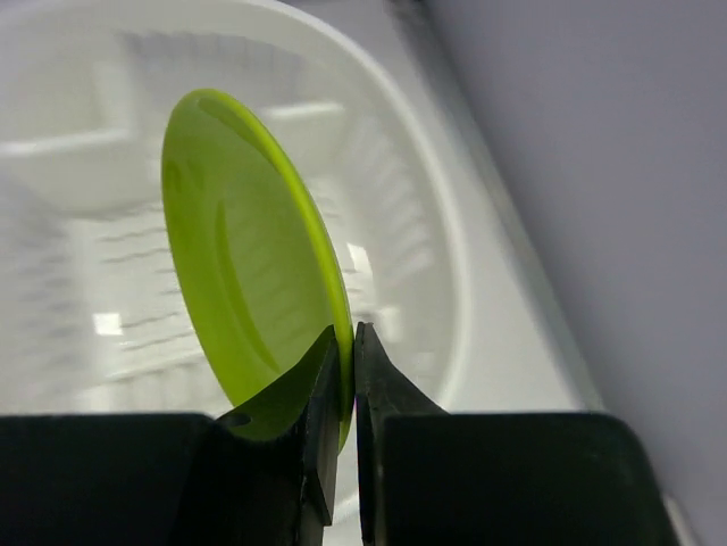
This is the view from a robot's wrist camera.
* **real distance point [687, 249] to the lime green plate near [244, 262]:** 38.1 cm
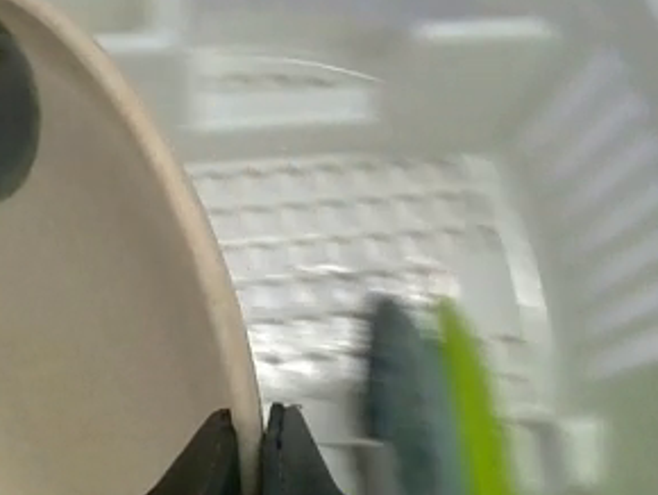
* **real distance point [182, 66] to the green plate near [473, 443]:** 21.9 cm
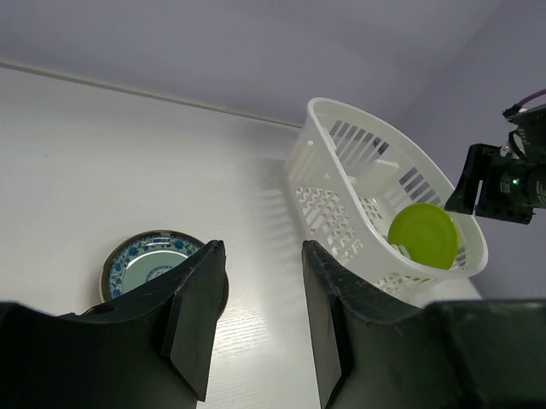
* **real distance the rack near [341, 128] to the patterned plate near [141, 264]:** 49.2 cm
